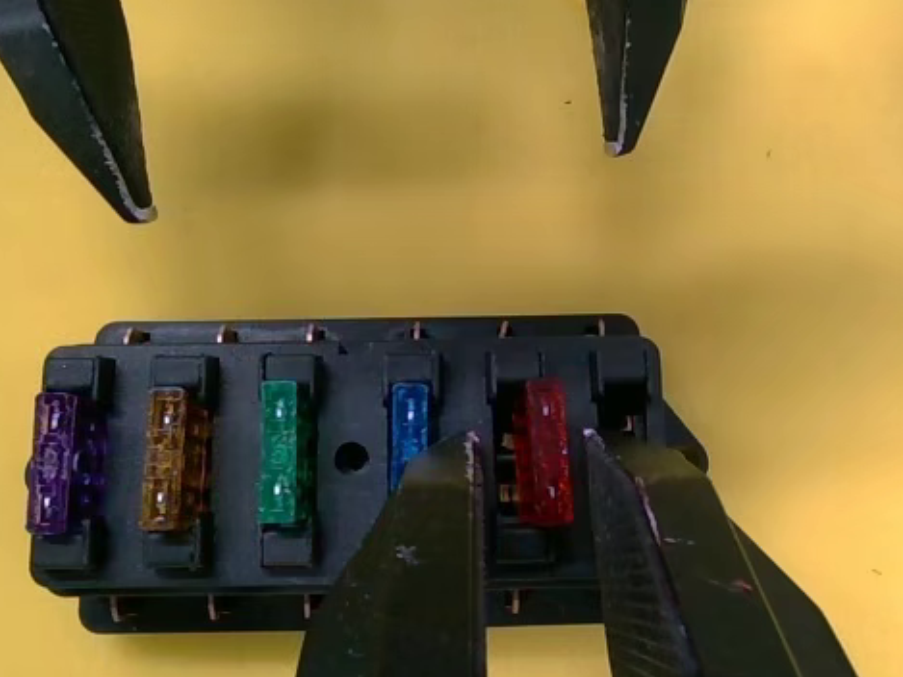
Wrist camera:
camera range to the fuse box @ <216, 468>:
107 millimeters.
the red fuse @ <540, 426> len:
21 millimeters.
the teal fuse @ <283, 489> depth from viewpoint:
100 millimeters.
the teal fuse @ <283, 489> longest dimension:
20 millimeters.
